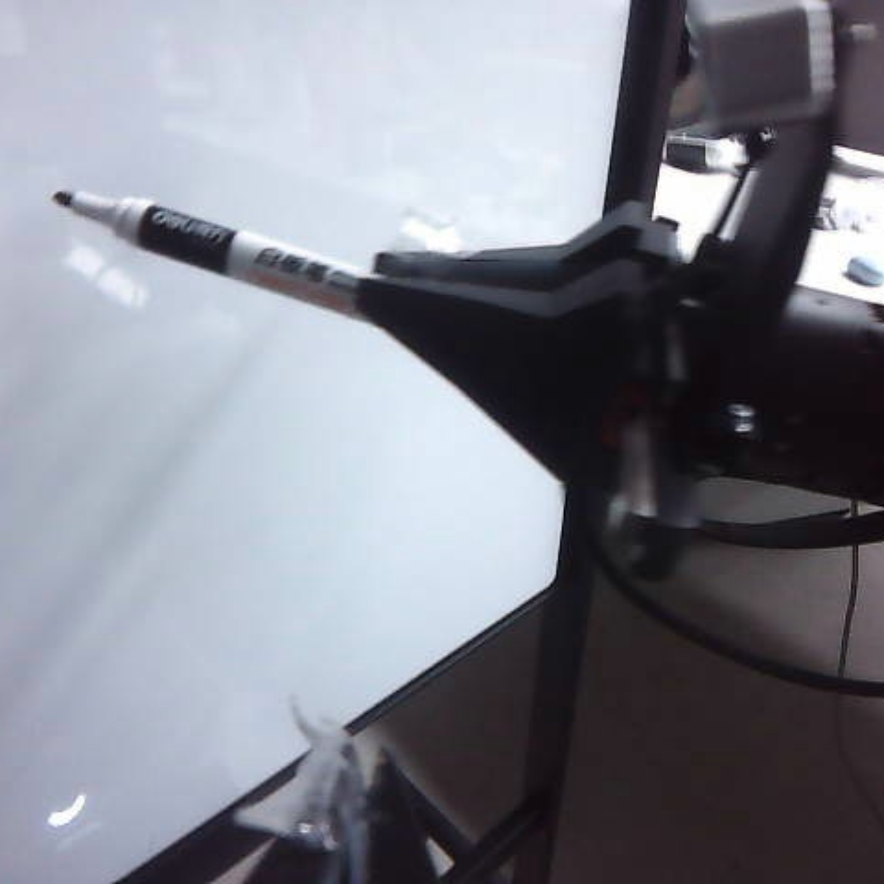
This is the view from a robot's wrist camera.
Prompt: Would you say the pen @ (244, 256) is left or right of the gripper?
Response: left

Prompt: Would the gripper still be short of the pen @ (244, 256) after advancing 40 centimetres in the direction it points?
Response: No.

